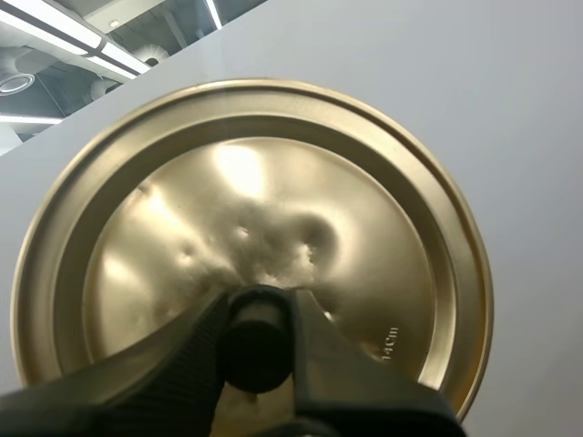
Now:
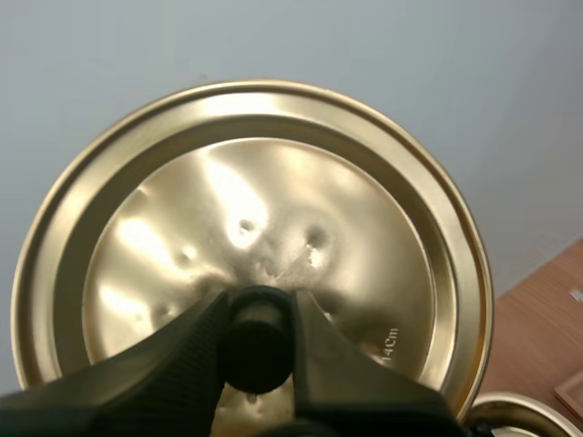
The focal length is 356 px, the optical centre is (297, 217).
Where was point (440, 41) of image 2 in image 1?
[528, 240]
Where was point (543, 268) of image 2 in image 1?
out of view
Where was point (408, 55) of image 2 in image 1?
[501, 248]
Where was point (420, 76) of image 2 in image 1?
[511, 264]
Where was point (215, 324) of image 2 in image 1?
on the gripper
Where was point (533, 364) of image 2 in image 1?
out of view
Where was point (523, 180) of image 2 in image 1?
out of view
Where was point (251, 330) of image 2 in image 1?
on the gripper
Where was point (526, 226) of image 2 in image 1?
out of view
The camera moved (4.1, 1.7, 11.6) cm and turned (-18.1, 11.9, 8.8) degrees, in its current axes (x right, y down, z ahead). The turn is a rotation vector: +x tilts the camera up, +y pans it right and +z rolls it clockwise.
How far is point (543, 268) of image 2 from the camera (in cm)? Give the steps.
Match in image 1: out of view, so can't triangulate
Estimated depth ≈ 56.6 cm
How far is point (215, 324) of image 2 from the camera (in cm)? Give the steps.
Match in image 1: it moves with the camera, so can't triangulate
Estimated depth ≈ 10.6 cm
